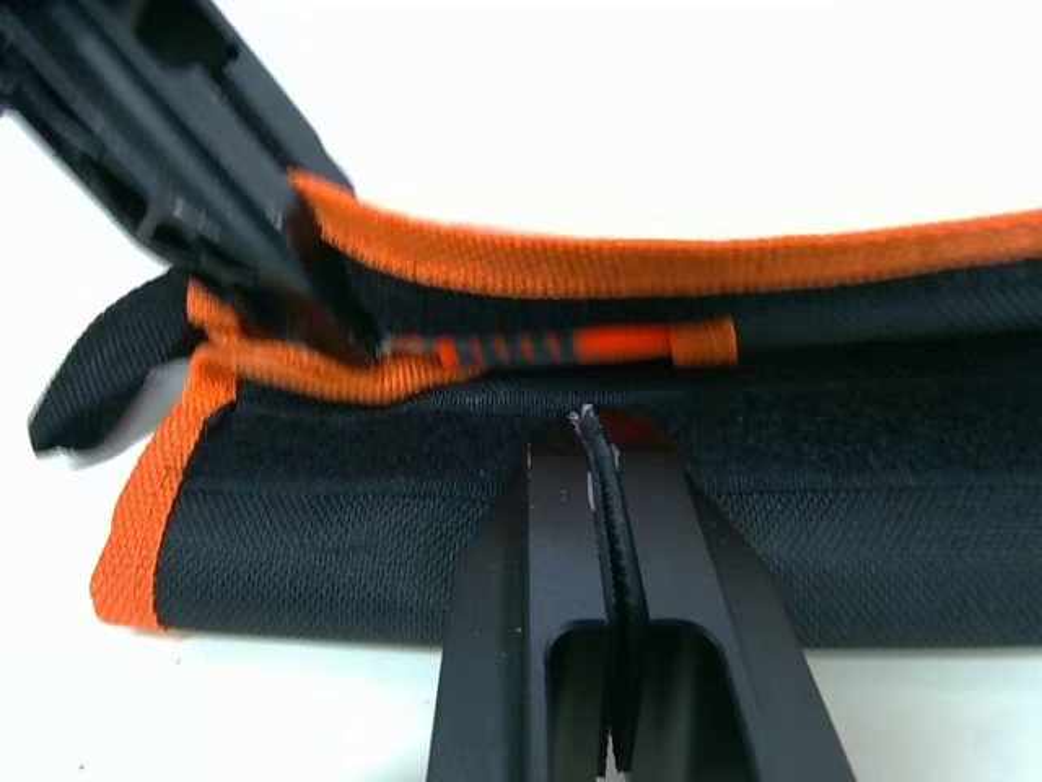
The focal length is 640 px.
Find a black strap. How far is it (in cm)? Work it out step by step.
Position in the image: (142, 333)
Edge pixels: (83, 336), (138, 390)
Size in pixels = √((138 - 83)² + (390 - 336)²) = 77 px
Actual size ≈ 1.3 cm
Depth = focal length · actual size / size in pixels = 640 · 1.3 / 77 = 10.8 cm
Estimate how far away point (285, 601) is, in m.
0.095
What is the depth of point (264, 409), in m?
0.115
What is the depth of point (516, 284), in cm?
9.5
